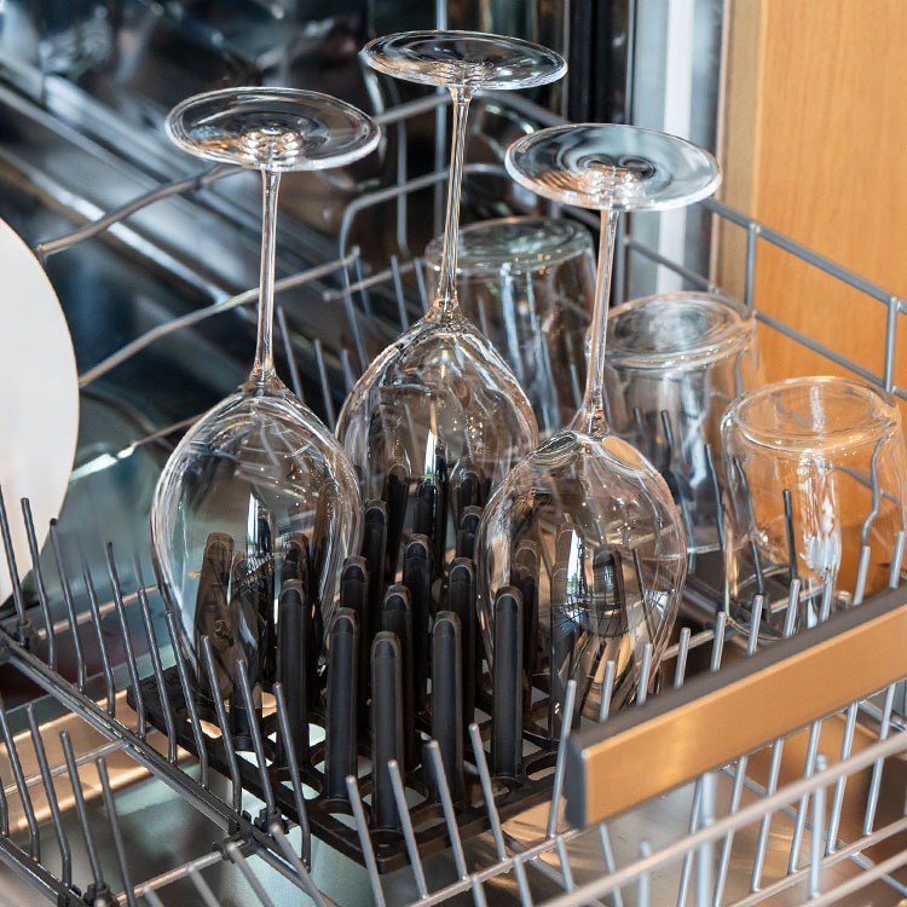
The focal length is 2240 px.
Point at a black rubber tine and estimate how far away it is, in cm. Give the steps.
Position in the image: (386, 727)
Endpoints: (383, 826), (386, 630)
Size in the image = sqrt((386 - 383)^2 + (826 - 630)^2) = 196 px
True size ≈ 6.3 cm
Distance = focal length * true size / size in the image = 2240 * 6.3 / 196 = 72.0 cm
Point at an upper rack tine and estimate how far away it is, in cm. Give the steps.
Position in the image: (128, 646)
Endpoints: (109, 544), (143, 738)
Size in the image = sqrt((143 - 109)^2 + (738 - 544)^2) = 197 px
True size ≈ 7.0 cm
Distance = focal length * true size / size in the image = 2240 * 7.0 / 197 = 79.6 cm
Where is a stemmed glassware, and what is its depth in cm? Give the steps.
Position in the image: (583, 472)
Endpoints: (549, 738), (612, 128)
Size in the image = sqrt((612 - 549)^2 + (738 - 128)^2) = 613 px
True size ≈ 20.8 cm
Distance = focal length * true size / size in the image = 2240 * 20.8 / 613 = 76.0 cm
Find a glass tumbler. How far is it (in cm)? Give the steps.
Position in the image: (680, 392)
Endpoints: (675, 293), (692, 549)
Size in the image = sqrt((692 - 675)^2 + (549 - 293)^2) = 257 px
True size ≈ 11.2 cm
Distance = focal length * true size / size in the image = 2240 * 11.2 / 257 = 97.6 cm
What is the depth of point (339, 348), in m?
1.07
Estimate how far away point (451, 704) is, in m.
0.73
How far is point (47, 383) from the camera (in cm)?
93.1
